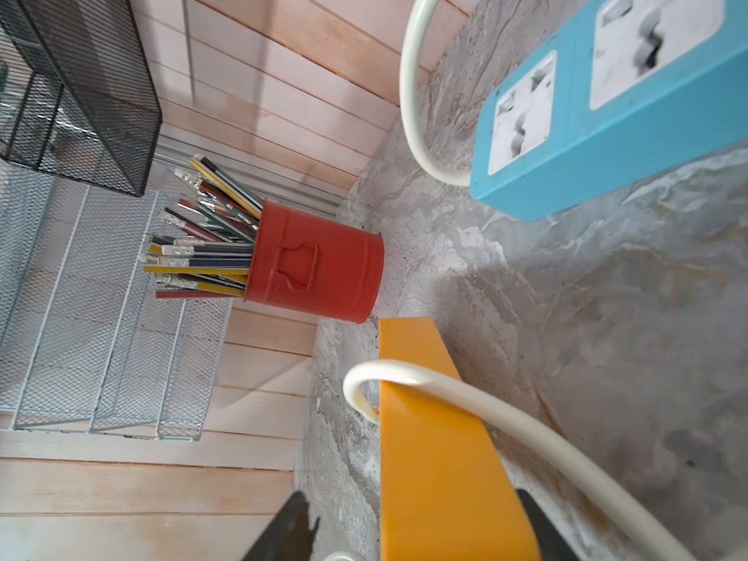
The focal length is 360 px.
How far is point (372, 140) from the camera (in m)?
0.491
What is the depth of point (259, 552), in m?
0.074
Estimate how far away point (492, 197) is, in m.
0.153
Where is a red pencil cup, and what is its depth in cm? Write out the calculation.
Position in the image: (314, 270)
Opposite edges: (254, 250), (380, 278)
Span in pixels = √((380 - 254)² + (278 - 250)²) = 129 px
Real span ≈ 11.0 cm
Depth = focal length × real span / span in pixels = 360 × 11.0 / 129 = 30.7 cm
